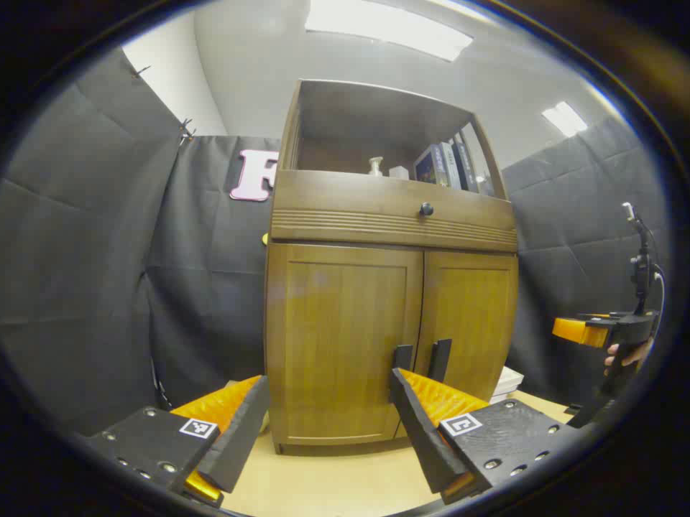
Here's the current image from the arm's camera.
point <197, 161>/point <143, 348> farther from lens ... point <197, 161>
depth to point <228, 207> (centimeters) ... 89.7
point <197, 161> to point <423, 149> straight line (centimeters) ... 108.0
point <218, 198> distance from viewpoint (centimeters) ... 88.8
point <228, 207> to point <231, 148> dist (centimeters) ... 40.9
